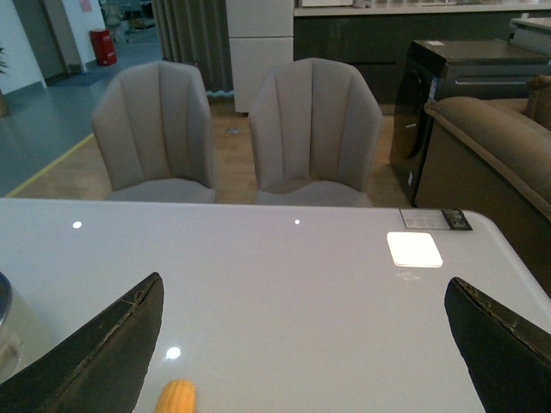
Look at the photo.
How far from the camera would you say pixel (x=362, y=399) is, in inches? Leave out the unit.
16.7

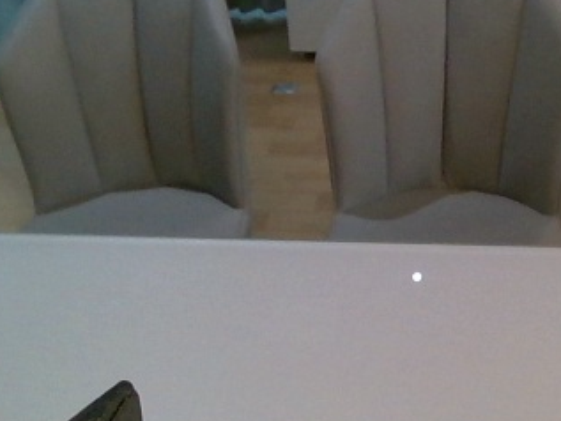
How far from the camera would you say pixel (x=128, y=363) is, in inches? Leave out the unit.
26.1

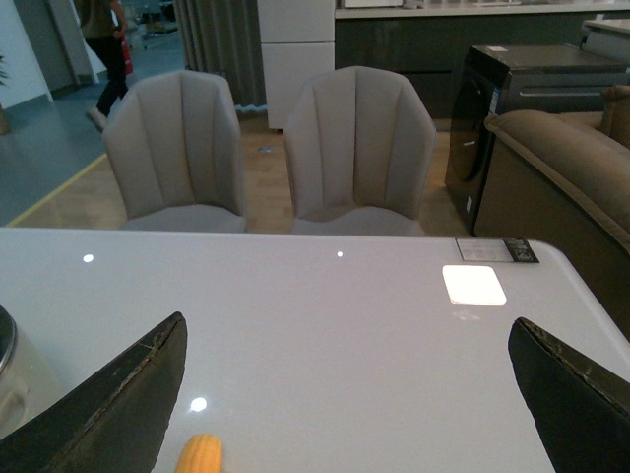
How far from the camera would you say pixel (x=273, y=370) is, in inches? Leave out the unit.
20.7

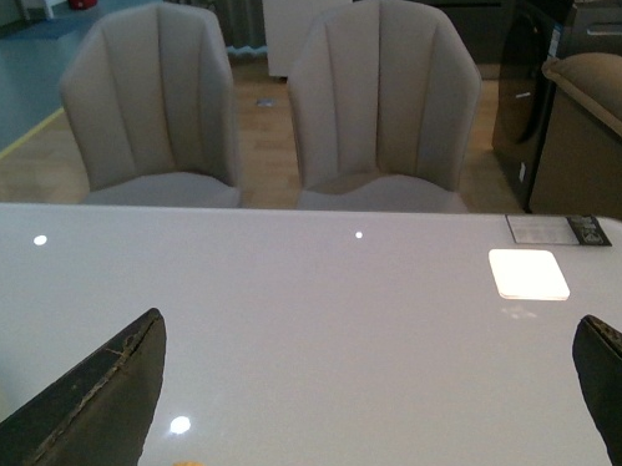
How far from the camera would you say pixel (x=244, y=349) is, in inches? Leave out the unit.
22.6

